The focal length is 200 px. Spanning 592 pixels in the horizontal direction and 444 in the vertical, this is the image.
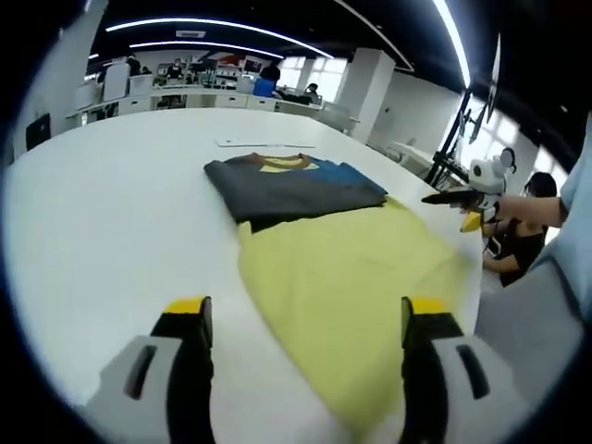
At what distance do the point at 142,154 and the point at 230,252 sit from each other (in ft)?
1.105

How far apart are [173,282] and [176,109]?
0.887m

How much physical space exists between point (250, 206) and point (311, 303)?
12.8 centimetres

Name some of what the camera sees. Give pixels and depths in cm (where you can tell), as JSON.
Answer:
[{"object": "yellow shirt", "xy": [357, 287], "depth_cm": 18.9}, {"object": "white table", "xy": [102, 212]}]

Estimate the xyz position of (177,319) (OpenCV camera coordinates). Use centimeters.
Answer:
(-6.3, 5.1, 7.1)

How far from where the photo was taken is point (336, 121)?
2.739m

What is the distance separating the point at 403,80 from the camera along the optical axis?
3590 mm

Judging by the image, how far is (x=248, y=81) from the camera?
7.208 ft

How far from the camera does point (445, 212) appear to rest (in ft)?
1.586

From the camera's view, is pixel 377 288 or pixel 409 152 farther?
pixel 409 152

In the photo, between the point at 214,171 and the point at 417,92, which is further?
the point at 417,92

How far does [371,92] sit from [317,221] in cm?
441.7

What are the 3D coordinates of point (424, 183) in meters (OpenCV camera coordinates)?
(0.480, -0.135, 0.668)

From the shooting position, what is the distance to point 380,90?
11.499ft

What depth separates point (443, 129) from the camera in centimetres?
331.1

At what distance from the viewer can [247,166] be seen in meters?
0.336

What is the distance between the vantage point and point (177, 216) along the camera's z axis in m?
0.199

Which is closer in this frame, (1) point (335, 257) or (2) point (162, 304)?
(2) point (162, 304)
